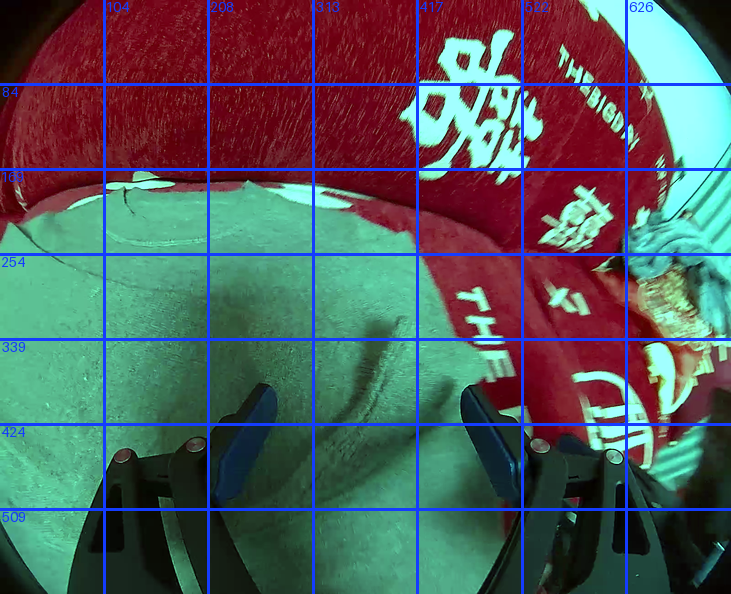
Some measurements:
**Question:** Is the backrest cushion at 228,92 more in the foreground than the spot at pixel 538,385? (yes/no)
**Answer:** yes

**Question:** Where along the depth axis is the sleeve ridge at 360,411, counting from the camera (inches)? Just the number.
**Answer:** 5.6

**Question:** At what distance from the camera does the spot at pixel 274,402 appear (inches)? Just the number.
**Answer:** 4.3

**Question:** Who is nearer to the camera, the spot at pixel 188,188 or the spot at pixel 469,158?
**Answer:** spot at pixel 188,188

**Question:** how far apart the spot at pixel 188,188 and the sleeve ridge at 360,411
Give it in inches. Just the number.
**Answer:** 10.2

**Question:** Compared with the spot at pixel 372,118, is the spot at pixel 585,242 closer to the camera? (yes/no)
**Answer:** no

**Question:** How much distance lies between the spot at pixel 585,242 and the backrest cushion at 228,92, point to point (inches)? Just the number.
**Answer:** 24.3

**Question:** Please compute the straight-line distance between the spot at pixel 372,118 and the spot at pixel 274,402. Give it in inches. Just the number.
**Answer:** 9.4

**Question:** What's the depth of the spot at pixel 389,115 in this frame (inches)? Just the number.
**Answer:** 8.3

